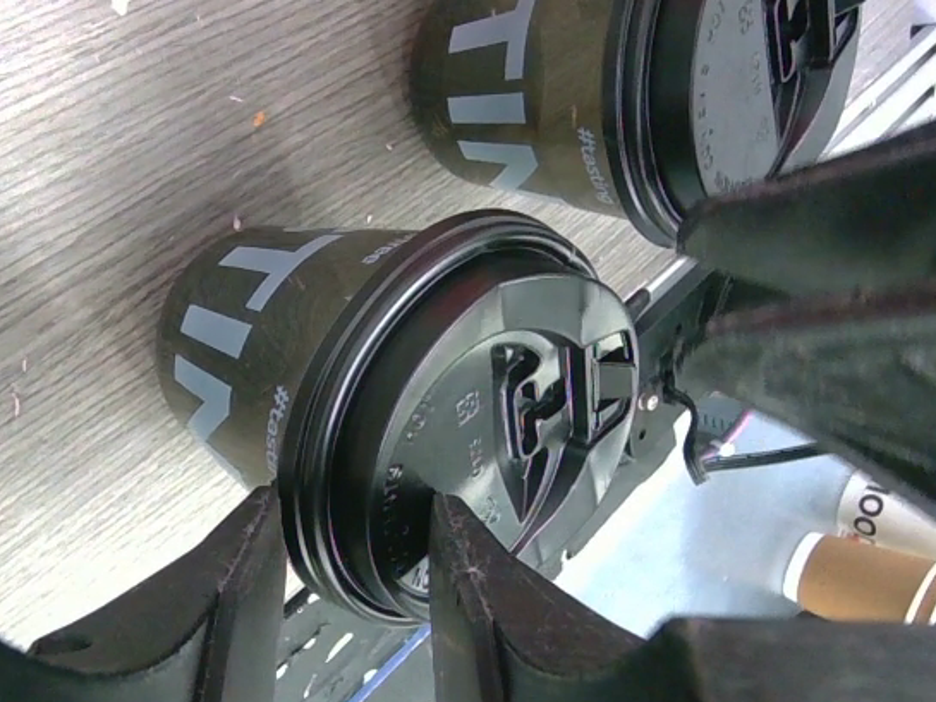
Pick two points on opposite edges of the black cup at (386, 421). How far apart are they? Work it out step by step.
Actual span ≈ 10.2 cm
Opposite edges: (195, 435), (635, 403)
Apparent span = sqrt((635 - 195)^2 + (435 - 403)^2) = 441 px
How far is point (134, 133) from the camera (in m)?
0.188
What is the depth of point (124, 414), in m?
0.207
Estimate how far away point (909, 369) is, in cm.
12.9
